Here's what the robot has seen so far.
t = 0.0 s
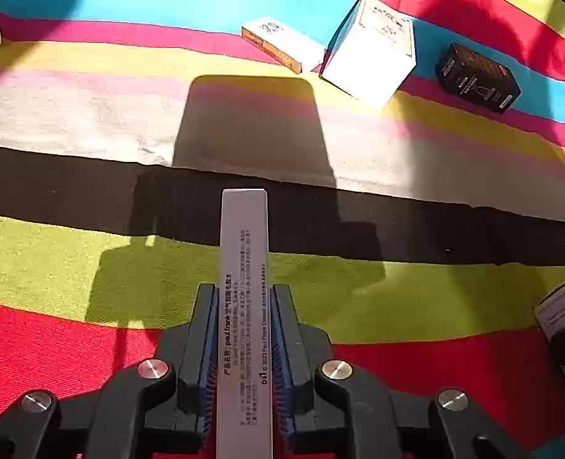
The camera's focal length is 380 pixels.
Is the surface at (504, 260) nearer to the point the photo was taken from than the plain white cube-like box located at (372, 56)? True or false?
true
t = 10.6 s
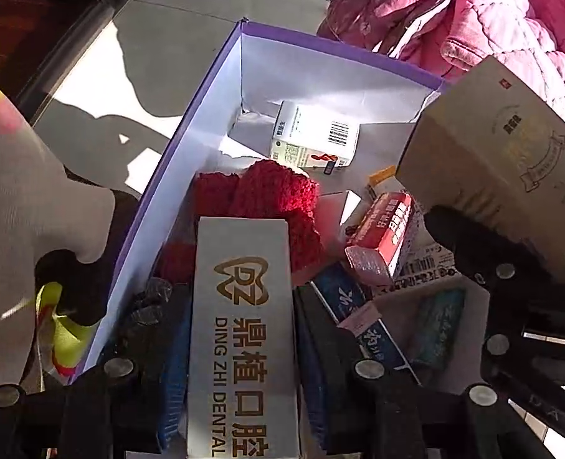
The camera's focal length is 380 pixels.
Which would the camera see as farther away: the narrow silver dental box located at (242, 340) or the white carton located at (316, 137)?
white carton
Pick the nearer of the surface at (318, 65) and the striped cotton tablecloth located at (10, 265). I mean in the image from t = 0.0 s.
striped cotton tablecloth located at (10, 265)
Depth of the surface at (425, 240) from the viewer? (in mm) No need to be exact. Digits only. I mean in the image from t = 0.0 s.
190
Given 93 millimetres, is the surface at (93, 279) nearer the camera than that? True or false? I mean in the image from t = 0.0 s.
false
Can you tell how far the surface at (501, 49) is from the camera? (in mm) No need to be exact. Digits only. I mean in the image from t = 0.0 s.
340
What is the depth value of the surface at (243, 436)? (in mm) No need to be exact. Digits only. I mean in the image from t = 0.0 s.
88
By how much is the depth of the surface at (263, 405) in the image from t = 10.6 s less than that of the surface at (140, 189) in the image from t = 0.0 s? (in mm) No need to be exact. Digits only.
68
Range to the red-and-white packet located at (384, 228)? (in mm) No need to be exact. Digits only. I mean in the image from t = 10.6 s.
251
